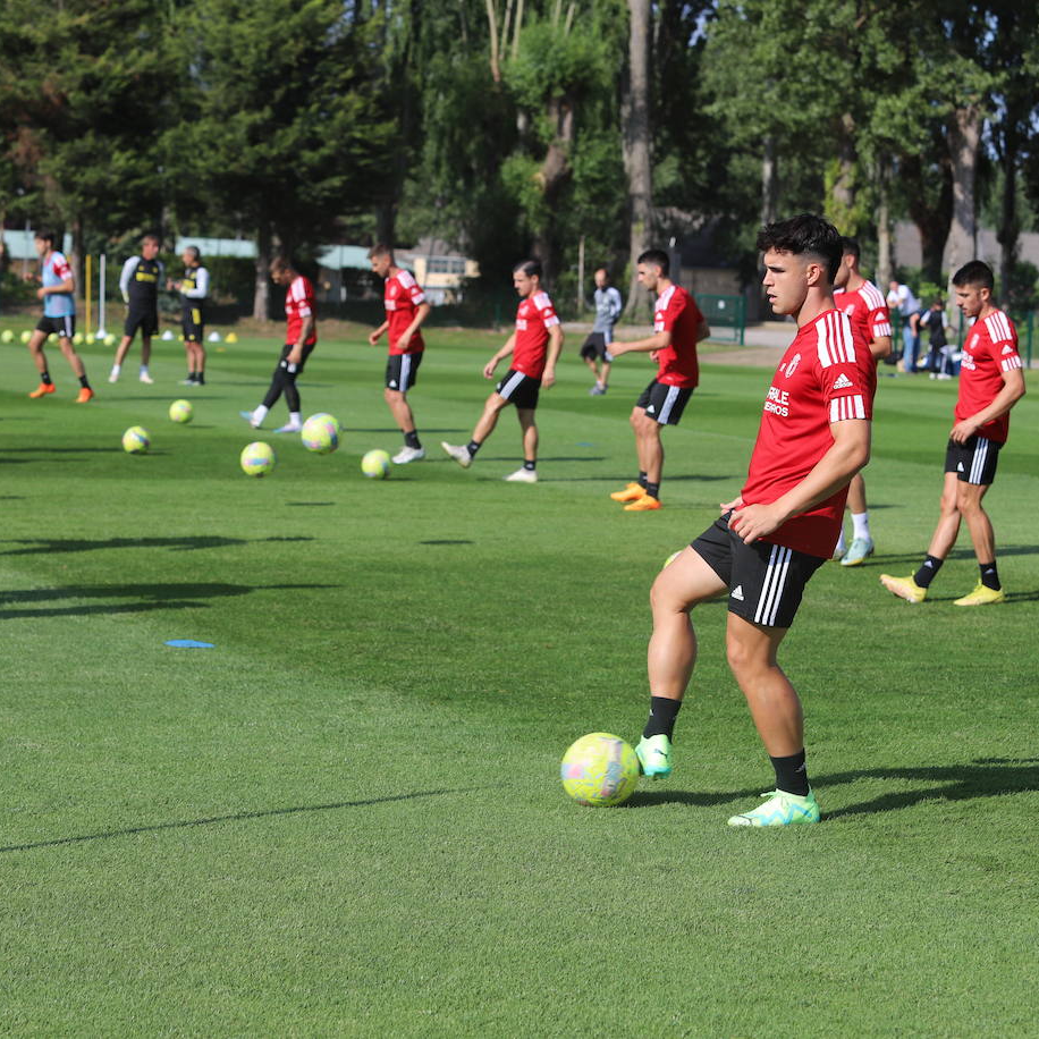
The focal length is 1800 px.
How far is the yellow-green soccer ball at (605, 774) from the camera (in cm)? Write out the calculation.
Endpoints: (560, 770), (640, 770)
Real size ≈ 28.1 cm
Apparent size = 640 - 560 = 80 px
Depth = focal length * real size / apparent size = 1800 * 28.1 / 80 = 632.2 cm
